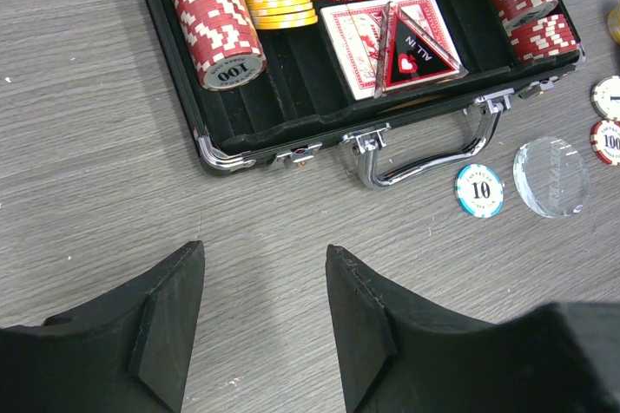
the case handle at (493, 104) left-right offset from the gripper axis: right: 154 mm
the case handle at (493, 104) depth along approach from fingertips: 131 mm
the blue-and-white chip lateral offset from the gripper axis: right: 155 mm
